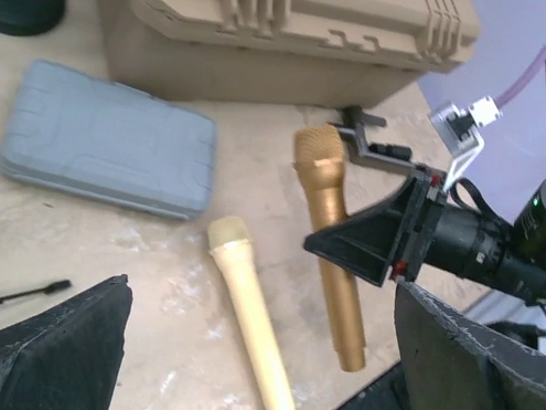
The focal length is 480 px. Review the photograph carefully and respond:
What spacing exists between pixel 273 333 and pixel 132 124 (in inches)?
10.20

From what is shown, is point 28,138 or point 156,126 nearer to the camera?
point 28,138

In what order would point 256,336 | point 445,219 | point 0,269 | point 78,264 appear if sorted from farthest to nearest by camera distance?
point 256,336
point 78,264
point 0,269
point 445,219

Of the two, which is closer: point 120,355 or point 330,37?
point 120,355

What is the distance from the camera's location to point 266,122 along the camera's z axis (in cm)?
64.2

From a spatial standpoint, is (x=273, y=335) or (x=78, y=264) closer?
(x=78, y=264)

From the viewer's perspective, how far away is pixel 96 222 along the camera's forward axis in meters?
0.479

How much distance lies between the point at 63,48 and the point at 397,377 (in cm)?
55.8

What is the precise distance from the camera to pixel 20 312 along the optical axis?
0.418 meters

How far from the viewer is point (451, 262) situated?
380 mm

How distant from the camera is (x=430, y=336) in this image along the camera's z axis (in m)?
0.110

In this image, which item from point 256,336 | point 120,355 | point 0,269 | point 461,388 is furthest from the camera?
point 256,336

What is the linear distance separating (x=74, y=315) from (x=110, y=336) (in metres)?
0.024

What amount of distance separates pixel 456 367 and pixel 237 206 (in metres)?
0.486

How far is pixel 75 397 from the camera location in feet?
0.355

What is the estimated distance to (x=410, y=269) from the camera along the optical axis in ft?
1.241

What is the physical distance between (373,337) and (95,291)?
1.748ft

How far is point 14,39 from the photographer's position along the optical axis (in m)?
0.502

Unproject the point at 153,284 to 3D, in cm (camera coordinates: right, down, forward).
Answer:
(-12.1, 8.1, 48.7)

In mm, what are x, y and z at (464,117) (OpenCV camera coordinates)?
(147, -67, 358)

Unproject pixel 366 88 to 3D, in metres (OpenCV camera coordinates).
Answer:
(0.132, -0.163, 0.665)

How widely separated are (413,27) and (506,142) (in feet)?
1.210

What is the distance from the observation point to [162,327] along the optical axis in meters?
0.476
